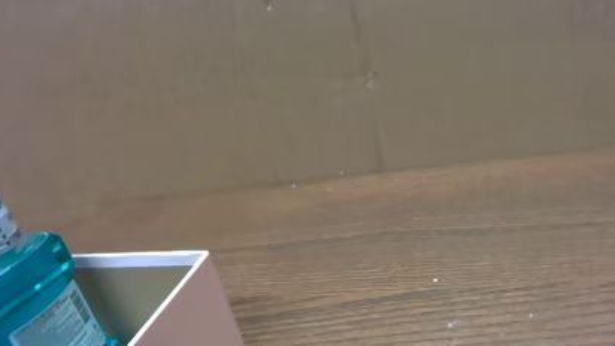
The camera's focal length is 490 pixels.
camera proximity the bottle at (12,300) vs the brown cardboard wall at (363,49)	bottle
point (461,342) distance from viewpoint (inches)	13.0
nearer the camera, point (517,105) or point (293,173)	point (517,105)
